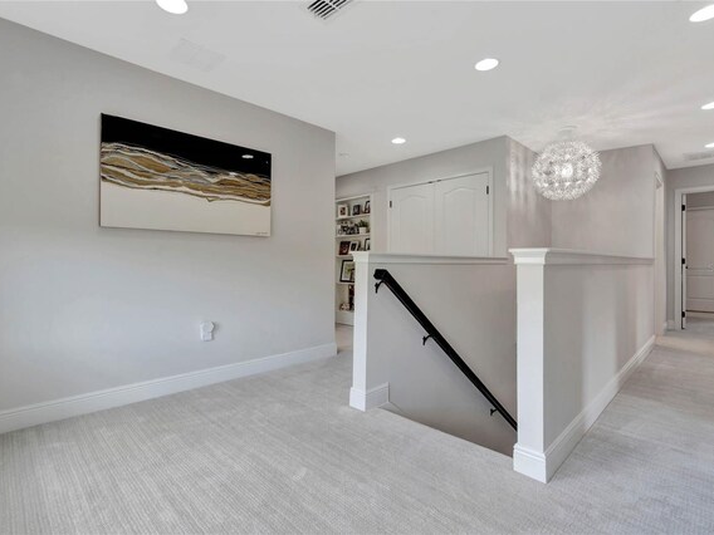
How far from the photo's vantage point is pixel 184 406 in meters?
2.48

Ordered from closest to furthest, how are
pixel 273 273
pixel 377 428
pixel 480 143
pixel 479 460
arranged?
1. pixel 479 460
2. pixel 377 428
3. pixel 273 273
4. pixel 480 143

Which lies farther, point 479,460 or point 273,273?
point 273,273

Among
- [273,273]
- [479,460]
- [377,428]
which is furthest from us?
[273,273]

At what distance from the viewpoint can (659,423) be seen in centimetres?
229

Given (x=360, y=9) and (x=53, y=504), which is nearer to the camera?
(x=53, y=504)

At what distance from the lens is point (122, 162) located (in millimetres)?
2474

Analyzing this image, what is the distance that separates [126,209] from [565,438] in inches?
118

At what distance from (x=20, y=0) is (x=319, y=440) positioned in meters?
2.88

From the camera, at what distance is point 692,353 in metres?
4.04

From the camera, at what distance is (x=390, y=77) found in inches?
109

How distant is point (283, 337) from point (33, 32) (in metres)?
2.73

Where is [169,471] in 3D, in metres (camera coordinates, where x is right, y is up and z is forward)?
(-0.88, -0.95, 1.70)

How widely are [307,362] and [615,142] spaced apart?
168 inches

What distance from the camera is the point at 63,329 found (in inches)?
89.1

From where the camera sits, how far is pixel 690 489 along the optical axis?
5.31 ft

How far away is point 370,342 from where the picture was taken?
245 cm

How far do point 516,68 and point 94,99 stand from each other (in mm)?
2910

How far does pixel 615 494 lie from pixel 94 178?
10.9 feet

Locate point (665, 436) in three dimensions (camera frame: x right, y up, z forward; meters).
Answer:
(1.76, -0.96, 2.12)

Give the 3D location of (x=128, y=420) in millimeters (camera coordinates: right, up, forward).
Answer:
(-1418, -948, 2250)

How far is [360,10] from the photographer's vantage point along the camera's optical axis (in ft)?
6.69

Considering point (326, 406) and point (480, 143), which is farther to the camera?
point (480, 143)
